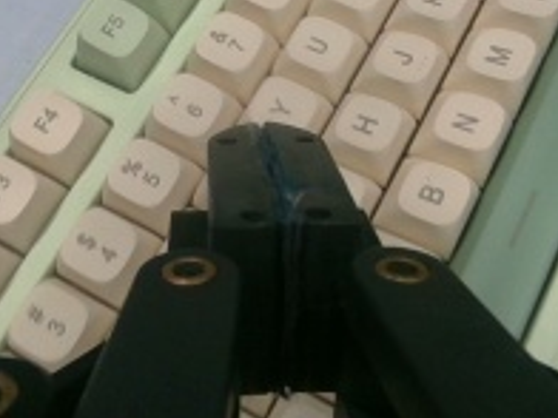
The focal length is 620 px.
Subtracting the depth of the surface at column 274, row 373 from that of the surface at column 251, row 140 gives 2cm.
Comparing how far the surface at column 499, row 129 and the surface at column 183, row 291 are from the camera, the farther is the surface at column 499, row 129.
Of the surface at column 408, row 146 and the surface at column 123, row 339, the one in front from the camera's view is the surface at column 123, row 339.
